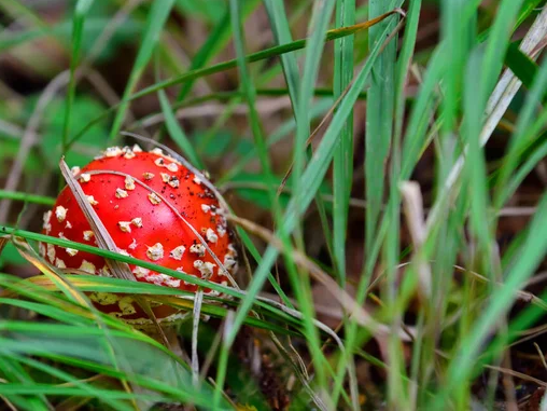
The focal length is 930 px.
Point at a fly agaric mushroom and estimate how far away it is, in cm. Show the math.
Position in the image: (143, 227)
Endpoints: (59, 196), (234, 259)
Apparent size = sqrt((234 - 59)^2 + (259 - 196)^2) = 186 px
True size: about 5.4 cm
Depth = focal length * true size / apparent size = 930 * 5.4 / 186 = 27.0 cm
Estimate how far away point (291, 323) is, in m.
0.248
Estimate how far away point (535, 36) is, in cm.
25.4
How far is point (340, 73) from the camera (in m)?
0.252
